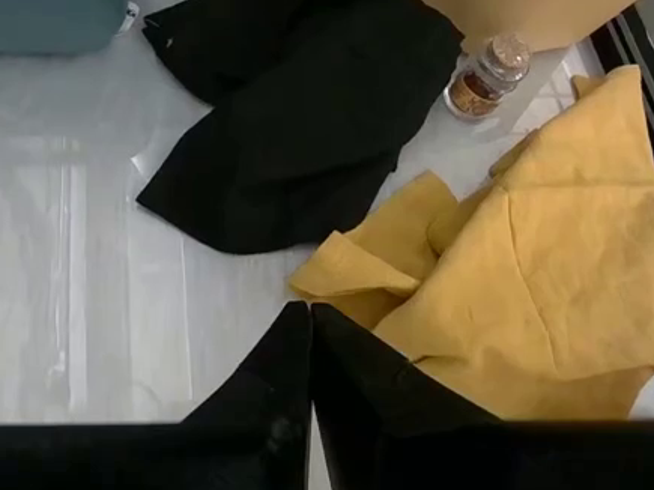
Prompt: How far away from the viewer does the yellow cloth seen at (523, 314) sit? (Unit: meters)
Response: Roughly 0.275 meters from the viewpoint.

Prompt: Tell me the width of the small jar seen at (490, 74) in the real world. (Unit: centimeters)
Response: Something like 3.7 centimeters.

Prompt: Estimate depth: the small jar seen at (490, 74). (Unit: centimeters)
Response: I'd say 34.5 centimeters.

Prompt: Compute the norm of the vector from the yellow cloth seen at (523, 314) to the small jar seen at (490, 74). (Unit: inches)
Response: roughly 6.9 inches

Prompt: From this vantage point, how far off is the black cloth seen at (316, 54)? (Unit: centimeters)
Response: Close to 31.7 centimeters.

